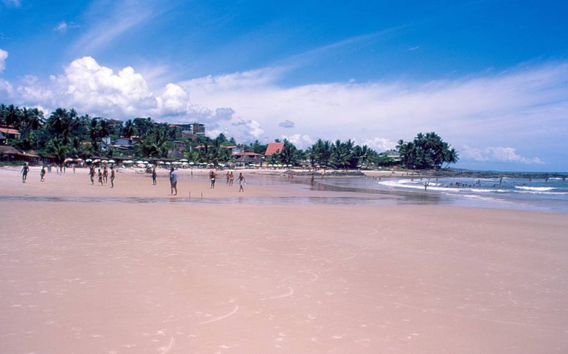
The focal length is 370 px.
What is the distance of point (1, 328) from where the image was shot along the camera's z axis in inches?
177

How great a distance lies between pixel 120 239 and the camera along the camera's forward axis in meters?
9.67

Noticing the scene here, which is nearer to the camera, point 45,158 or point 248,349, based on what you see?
point 248,349

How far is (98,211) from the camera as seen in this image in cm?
1476

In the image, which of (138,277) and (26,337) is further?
(138,277)

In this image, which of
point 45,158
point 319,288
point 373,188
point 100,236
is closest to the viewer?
point 319,288

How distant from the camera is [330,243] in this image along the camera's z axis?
33.7ft

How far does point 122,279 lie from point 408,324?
4694 millimetres

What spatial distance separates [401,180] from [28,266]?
7209 centimetres

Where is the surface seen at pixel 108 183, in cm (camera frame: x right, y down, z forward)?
(-1590, 61, 3388)

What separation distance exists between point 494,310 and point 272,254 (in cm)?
465

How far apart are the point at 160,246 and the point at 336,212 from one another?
401 inches

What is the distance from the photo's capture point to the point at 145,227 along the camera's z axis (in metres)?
11.6

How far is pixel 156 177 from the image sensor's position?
168 feet

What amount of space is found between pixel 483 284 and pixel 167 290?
5668 millimetres

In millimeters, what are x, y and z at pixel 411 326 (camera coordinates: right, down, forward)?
(1700, 2007, 5000)

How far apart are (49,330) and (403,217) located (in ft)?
47.3

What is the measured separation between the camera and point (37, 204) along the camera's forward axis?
1633 cm

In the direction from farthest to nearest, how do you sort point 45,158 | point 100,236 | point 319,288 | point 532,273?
point 45,158, point 100,236, point 532,273, point 319,288

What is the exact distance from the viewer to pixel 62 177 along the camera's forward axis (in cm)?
4050

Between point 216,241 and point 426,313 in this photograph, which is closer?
point 426,313

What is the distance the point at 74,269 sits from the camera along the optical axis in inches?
270

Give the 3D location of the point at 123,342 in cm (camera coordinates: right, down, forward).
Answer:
(-184, 190, 430)
